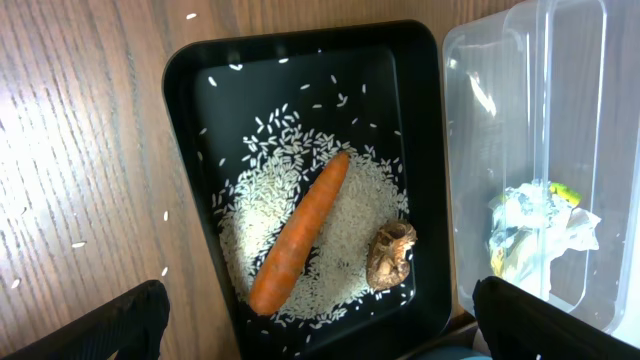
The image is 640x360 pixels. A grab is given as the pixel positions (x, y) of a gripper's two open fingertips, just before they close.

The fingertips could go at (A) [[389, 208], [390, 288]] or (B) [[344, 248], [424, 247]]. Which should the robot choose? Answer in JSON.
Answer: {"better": "A", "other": "blocked"}

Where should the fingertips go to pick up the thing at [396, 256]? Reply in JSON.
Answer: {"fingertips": [[362, 248], [407, 254]]}

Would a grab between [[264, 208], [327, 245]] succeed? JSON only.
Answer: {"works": true}

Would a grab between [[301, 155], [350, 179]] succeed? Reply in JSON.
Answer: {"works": false, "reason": "off_balance"}

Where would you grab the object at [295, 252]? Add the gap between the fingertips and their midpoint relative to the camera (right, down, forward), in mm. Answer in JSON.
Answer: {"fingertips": [[272, 212], [321, 236]], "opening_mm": 47, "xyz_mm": [-19, 34, 253]}

